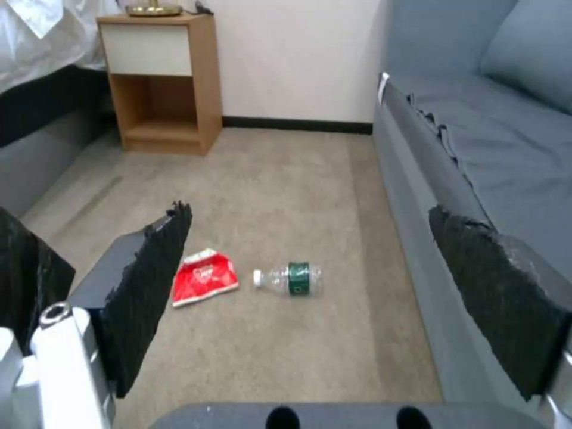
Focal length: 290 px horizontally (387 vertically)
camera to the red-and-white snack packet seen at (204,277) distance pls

approx. 75.2 cm

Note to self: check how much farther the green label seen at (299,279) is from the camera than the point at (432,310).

approx. 13.4 cm

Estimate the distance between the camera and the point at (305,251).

approx. 88.9 cm

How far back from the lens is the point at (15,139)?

approx. 95.2 cm

